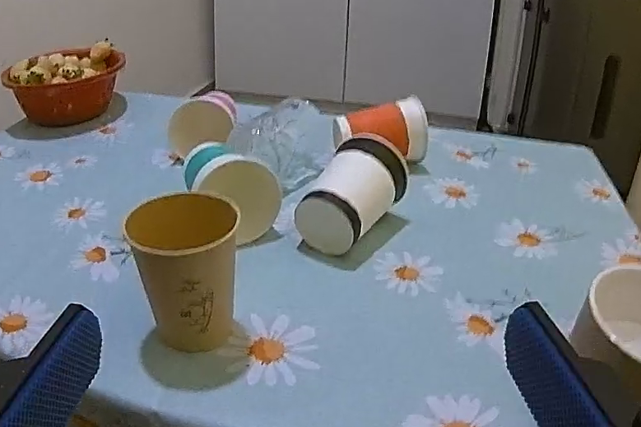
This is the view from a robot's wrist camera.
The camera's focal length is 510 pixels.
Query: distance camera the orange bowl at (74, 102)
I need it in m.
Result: 0.617 m
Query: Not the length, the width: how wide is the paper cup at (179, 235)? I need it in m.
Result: 0.056 m
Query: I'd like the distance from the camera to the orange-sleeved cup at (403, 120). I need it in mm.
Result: 524 mm
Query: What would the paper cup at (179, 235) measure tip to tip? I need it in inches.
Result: 4.0 in
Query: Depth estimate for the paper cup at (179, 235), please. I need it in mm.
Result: 318 mm
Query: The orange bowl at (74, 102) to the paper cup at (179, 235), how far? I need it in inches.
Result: 15.5 in
